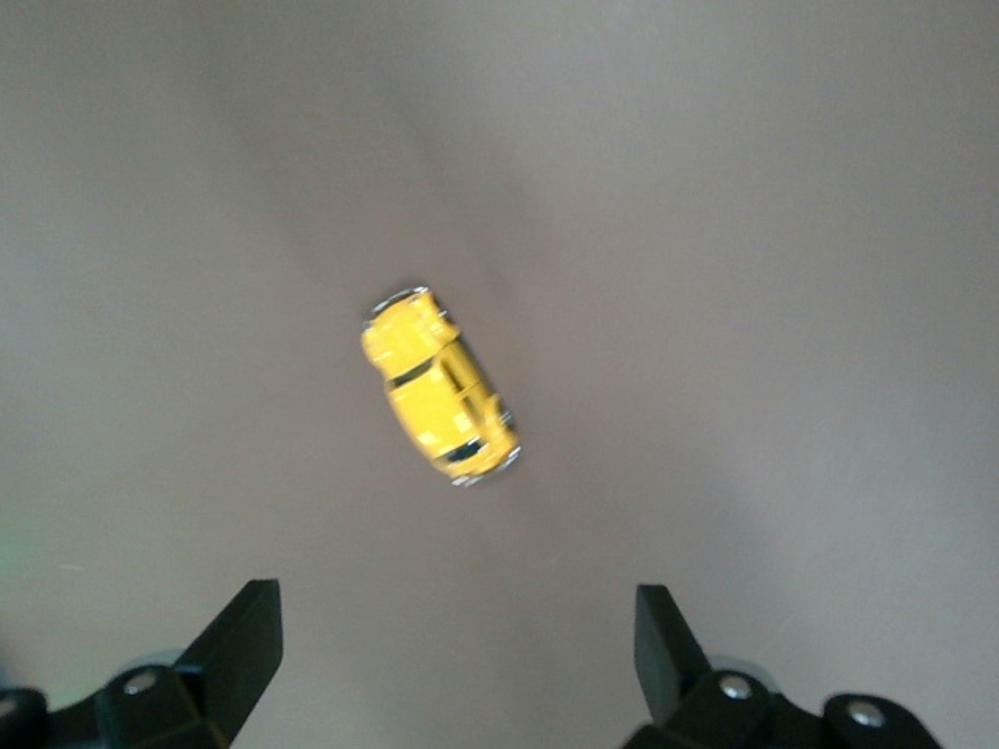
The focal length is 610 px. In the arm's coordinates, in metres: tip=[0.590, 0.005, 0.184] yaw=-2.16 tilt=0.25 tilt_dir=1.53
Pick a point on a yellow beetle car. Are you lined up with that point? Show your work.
Yellow beetle car: at (439, 386)
Where the gripper would land: (549, 407)
Gap right in the image ≈ -0.051 m
Gap up in the image ≈ 0.019 m
Image right, in the arm's axes = (cos(yaw), sin(yaw)) = (cos(-2.16), sin(-2.16)) = (-0.556, -0.831)
Image up, in the arm's axes = (-sin(yaw), cos(yaw)) = (0.831, -0.556)
Move = gap right × image right + gap up × image up = -0.051 × (-0.556, -0.831) + 0.019 × (0.831, -0.556) = (0.044, 0.032) m
Goal = tip + move = (0.590, 0.005) + (0.044, 0.032) = (0.634, 0.037) m
Distance to move = √(0.044² + 0.032²) = 0.054 m
Lined up (within 0.02 m)? 0.054 ≥ 0.02, so no
